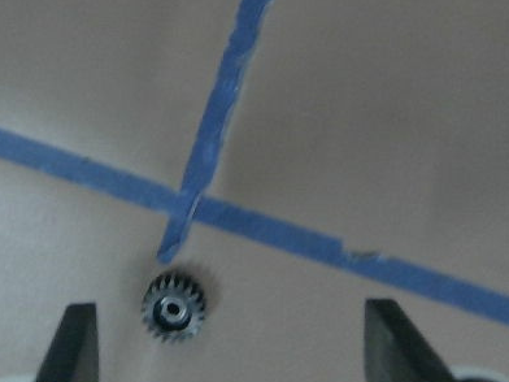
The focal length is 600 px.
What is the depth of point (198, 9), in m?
0.21
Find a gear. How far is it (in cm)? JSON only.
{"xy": [174, 298], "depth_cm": 21.9}
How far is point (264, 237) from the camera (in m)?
0.22
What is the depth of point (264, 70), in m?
0.21
